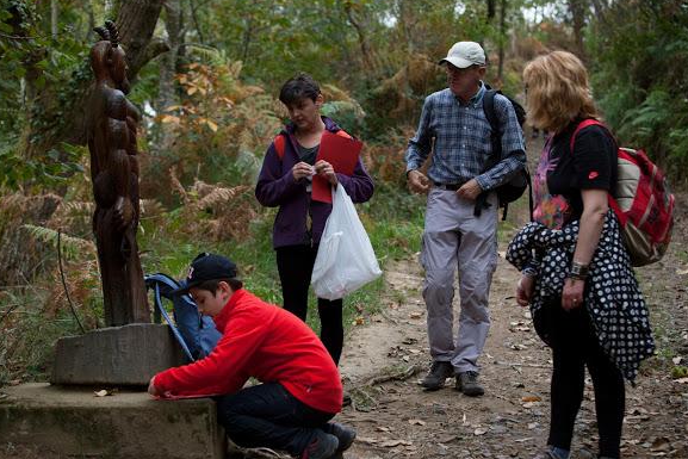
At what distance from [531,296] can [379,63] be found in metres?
12.0

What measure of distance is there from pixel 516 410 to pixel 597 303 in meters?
1.93

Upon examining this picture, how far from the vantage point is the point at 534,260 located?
406 centimetres

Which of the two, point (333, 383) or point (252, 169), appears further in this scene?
point (252, 169)

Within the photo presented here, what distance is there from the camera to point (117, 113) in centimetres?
447

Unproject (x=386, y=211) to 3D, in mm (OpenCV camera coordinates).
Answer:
(625, -260, 12312)

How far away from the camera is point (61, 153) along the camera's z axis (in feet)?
26.3

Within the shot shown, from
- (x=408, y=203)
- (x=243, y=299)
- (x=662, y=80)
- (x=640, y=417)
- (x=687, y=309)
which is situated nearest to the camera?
(x=243, y=299)

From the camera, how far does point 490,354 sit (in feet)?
23.1

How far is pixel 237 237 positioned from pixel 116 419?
530 cm

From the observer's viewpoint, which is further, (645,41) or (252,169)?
(645,41)

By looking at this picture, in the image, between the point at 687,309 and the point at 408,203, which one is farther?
the point at 408,203

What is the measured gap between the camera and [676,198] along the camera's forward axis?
12959mm

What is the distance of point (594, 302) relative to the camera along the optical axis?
379 centimetres

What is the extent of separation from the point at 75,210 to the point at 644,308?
567 centimetres

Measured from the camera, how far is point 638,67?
1688cm

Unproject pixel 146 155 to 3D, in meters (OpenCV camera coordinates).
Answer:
(-2.60, -0.97, 11.14)

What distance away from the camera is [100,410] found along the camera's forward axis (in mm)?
4281

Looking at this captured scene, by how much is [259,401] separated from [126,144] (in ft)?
5.05

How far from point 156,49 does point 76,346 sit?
3.98 meters

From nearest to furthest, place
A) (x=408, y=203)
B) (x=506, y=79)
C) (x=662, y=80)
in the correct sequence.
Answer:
1. (x=408, y=203)
2. (x=662, y=80)
3. (x=506, y=79)

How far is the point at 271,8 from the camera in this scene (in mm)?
15408

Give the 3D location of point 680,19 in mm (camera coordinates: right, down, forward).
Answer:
(5847, -3649, 14700)
